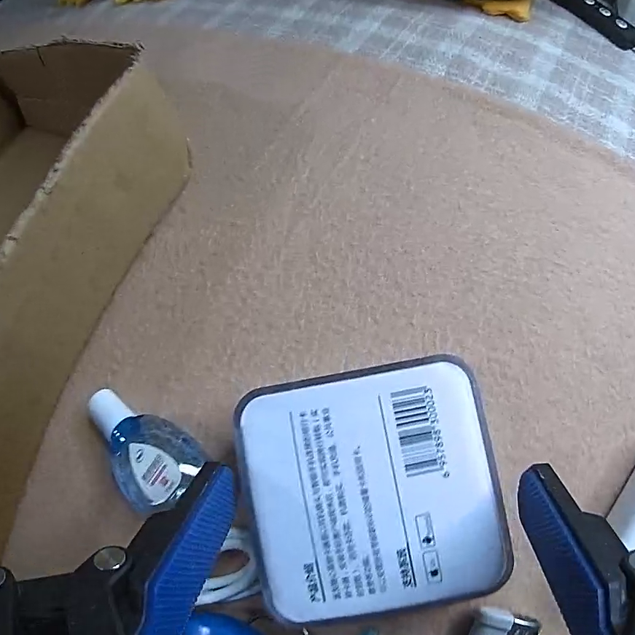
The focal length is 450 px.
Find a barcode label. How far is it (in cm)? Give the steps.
Pixel: (415, 421)
Endpoints: (409, 388), (427, 474)
Size in pixels = √((427 - 409)² + (474 - 388)²) = 88 px
Real size ≈ 2.4 cm
Depth = focal length × real size / size in pixels = 450 × 2.4 / 88 = 12.3 cm
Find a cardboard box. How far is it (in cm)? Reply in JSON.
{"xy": [27, 180], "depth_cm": 17.1}
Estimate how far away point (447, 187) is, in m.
0.168
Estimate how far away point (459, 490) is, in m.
0.114
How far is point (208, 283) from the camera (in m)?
0.158
